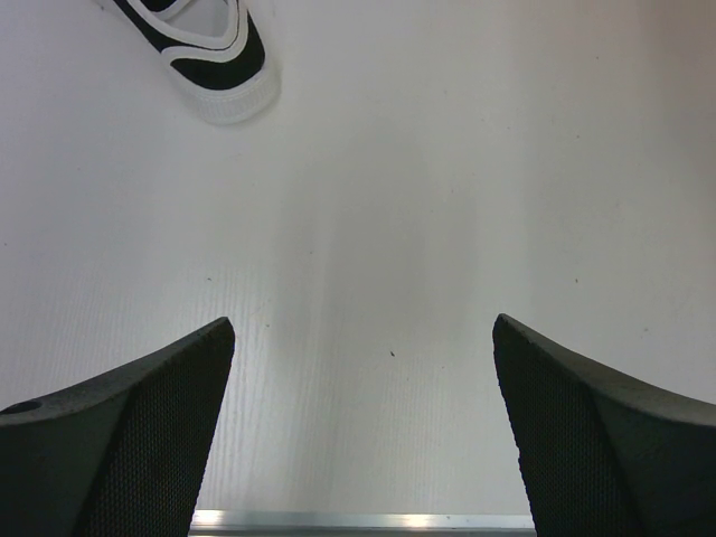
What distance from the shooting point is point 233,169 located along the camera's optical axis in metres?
0.362

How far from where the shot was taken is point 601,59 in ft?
1.409

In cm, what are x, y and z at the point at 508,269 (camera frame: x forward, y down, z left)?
(39.2, -0.1, -12.9)

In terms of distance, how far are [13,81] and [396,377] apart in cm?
38.7

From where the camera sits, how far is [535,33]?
1.380ft

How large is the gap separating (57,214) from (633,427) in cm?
39.5

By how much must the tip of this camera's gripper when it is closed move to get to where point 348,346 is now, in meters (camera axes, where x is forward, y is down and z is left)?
(0.214, 0.044, 0.011)

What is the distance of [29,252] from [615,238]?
50.2 centimetres

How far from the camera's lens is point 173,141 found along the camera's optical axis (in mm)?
356

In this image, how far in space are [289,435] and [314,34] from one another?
13.54 inches

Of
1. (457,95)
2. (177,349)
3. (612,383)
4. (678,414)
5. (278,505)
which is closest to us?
(678,414)

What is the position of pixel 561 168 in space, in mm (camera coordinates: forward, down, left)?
(410, -96, -185)

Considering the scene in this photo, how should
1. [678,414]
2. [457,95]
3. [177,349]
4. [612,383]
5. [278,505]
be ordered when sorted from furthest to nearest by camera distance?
[457,95] → [278,505] → [177,349] → [612,383] → [678,414]

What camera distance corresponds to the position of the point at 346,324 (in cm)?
36.4

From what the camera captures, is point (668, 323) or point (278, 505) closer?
point (278, 505)

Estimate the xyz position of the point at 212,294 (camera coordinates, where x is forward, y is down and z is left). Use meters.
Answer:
(0.350, 0.020, 0.122)

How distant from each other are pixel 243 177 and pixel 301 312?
0.401 feet

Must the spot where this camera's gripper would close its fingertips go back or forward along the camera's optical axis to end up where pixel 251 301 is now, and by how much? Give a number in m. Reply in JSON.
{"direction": "forward", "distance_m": 0.205}

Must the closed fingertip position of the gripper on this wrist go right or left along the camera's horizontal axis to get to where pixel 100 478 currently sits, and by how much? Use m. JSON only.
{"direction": "left", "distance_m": 0.044}

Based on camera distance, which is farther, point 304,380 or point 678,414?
point 304,380

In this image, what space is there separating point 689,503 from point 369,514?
339 mm

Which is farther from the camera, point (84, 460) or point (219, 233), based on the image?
point (219, 233)

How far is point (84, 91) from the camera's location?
1.146 ft

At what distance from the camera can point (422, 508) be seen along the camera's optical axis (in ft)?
1.182

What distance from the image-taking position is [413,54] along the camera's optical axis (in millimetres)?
398

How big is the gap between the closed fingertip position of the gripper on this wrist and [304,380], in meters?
0.222

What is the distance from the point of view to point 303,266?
1.192 ft
